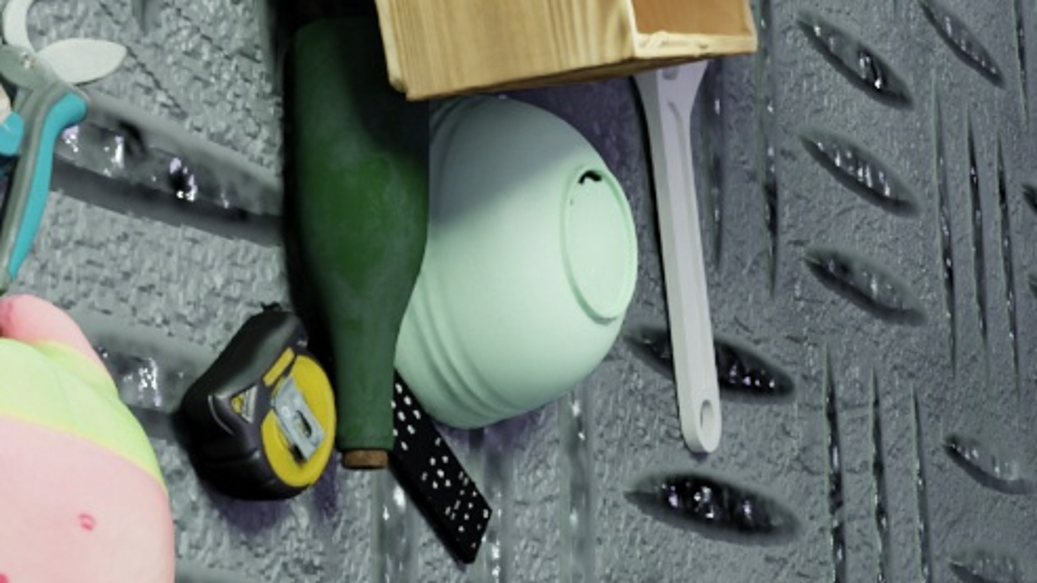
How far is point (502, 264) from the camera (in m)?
0.798
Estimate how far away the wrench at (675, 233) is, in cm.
105.5
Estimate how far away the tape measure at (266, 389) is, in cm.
70.5
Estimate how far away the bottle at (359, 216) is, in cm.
74.9
